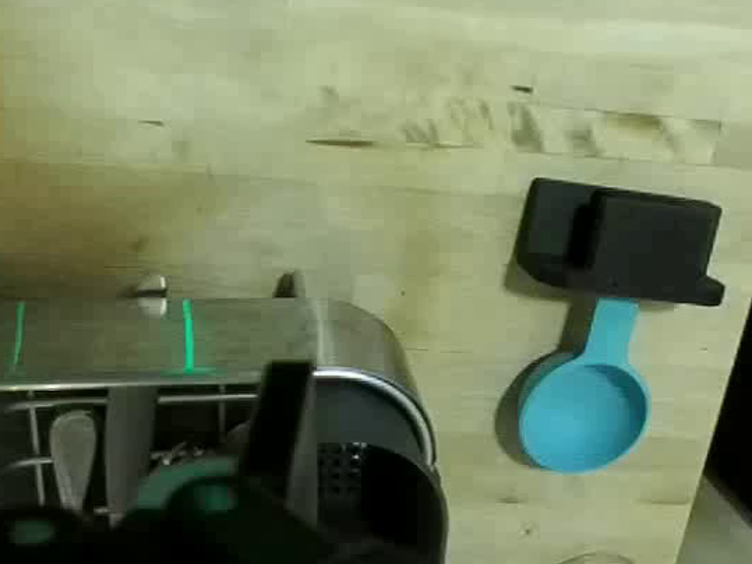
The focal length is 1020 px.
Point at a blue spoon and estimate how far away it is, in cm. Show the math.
Position in the image: (585, 395)
Endpoints: (522, 394), (641, 378)
Size in the image = √((641 − 522)² + (394 − 378)²) = 120 px
True size ≈ 6.3 cm
Depth = focal length × true size ÷ size in the image = 1020 × 6.3 ÷ 120 = 53.5 cm
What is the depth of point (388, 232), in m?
0.514
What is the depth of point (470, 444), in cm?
57.5
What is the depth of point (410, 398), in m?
0.414
